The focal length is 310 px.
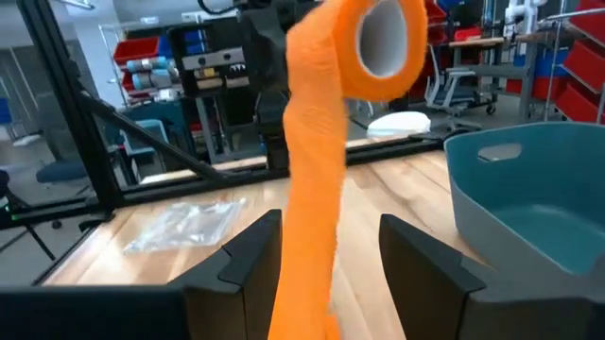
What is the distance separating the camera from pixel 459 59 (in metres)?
3.619

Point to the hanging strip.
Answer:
(307, 217)

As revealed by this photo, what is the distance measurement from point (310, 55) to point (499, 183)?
1.320 ft

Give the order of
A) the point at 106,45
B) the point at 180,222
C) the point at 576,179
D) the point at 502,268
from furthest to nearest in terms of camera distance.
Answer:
the point at 106,45
the point at 180,222
the point at 576,179
the point at 502,268

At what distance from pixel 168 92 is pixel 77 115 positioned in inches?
73.49

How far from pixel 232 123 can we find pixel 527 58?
9.610 feet

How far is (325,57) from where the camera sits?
103 millimetres

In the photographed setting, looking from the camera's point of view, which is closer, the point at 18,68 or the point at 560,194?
the point at 560,194

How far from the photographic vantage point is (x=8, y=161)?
321.8 cm

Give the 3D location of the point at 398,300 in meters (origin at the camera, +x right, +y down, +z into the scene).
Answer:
(0.028, 0.038, 0.089)

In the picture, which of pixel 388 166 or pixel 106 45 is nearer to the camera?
pixel 388 166

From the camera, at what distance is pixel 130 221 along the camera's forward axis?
56.5 centimetres

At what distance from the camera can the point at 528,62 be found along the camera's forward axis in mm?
2814

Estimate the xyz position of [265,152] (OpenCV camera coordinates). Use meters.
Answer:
(-0.083, -0.040, 0.655)

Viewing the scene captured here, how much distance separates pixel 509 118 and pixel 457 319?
4016mm

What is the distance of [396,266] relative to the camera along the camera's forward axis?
0.090m

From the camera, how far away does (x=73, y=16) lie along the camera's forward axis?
390.8cm

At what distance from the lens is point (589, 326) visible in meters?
0.037
